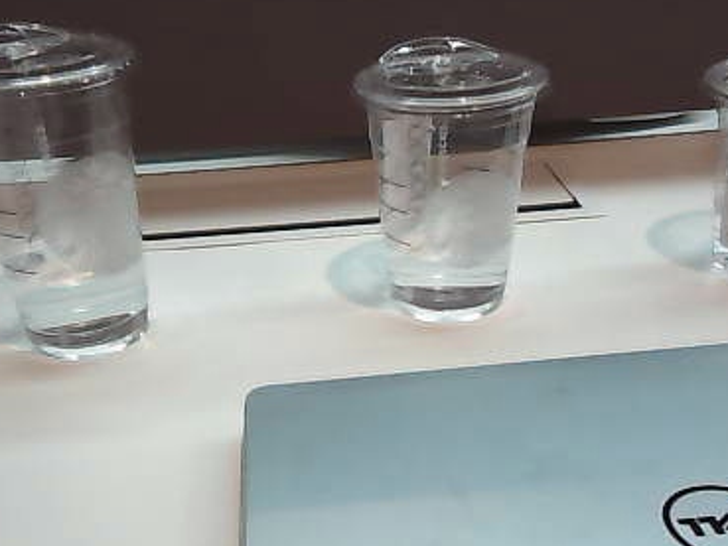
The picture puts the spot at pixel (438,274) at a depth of 477 millimeters.
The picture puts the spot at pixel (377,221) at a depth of 618 millimeters.
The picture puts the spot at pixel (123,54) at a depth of 436 millimeters.
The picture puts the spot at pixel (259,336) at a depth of 479 millimeters.
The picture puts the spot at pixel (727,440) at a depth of 350 millimeters.
